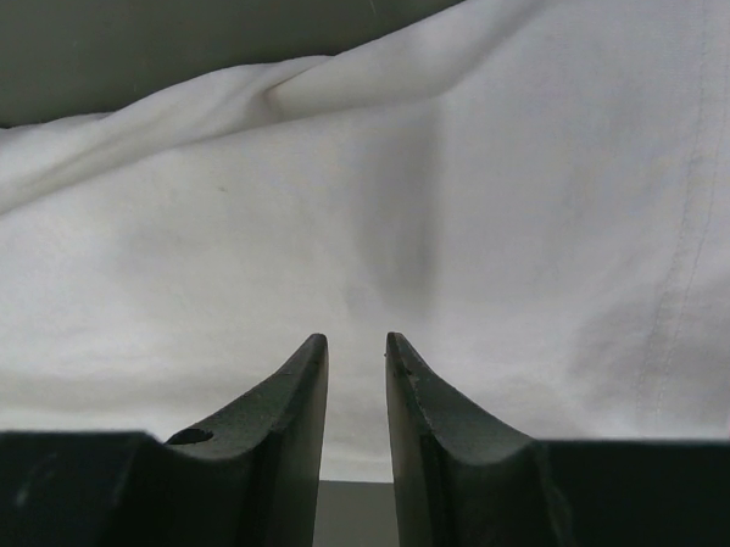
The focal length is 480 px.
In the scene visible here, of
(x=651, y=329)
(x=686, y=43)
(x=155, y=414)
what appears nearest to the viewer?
(x=686, y=43)

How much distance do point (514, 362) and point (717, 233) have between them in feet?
0.251

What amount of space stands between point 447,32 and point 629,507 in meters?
0.150

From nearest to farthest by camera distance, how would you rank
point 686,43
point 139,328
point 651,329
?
1. point 686,43
2. point 651,329
3. point 139,328

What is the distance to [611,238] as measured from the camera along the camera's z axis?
0.152 meters

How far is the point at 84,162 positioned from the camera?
6.98 inches

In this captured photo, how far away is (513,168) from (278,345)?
0.111 meters

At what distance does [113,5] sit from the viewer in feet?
0.568

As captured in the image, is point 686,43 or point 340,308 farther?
point 340,308

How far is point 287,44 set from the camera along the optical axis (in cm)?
16.6

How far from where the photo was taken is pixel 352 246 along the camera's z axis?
0.554 ft

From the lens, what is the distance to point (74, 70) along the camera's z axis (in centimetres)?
18.3

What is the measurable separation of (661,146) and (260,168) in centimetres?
12.5

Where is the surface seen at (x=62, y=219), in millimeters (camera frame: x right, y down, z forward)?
(-115, -20, 181)

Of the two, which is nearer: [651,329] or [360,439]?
[651,329]

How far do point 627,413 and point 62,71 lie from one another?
246mm

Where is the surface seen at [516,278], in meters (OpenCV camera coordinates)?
(0.053, 0.002, 0.166)

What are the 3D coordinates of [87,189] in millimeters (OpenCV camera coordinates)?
(-102, -31, 174)

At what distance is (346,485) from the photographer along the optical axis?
222 mm

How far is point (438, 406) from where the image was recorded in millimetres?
88

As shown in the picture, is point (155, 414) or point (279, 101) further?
point (155, 414)

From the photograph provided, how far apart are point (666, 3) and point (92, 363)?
0.253 meters

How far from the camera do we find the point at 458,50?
14.9 centimetres
